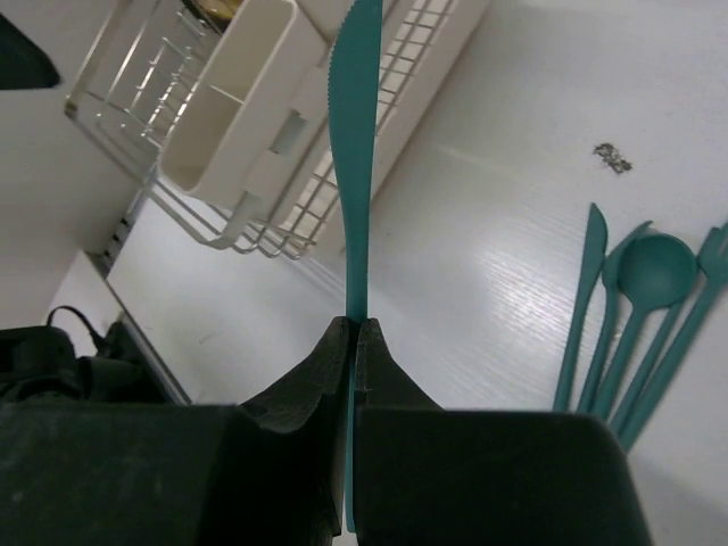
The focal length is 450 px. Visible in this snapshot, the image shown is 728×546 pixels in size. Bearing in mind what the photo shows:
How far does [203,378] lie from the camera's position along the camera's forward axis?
0.484 metres

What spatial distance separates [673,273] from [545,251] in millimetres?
80

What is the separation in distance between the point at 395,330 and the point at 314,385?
283 millimetres

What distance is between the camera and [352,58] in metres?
0.124

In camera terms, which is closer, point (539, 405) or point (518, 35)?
point (539, 405)

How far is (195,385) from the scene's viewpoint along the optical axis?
489 mm

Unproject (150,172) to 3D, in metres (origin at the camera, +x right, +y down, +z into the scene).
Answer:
(-0.313, -0.137, 0.621)

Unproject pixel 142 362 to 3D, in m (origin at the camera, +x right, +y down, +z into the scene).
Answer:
(-0.283, 0.113, 0.541)

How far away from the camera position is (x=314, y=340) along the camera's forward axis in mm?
412

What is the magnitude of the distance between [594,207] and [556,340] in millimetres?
95

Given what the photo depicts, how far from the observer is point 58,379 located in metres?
0.430

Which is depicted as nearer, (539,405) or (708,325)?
(708,325)

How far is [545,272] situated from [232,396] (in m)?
0.324

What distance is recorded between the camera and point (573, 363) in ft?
0.940

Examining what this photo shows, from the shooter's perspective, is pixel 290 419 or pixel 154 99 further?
pixel 154 99

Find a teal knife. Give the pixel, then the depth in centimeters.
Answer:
(357, 171), 13.4 centimeters

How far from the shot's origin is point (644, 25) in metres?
0.318

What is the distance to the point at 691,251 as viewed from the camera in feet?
0.836
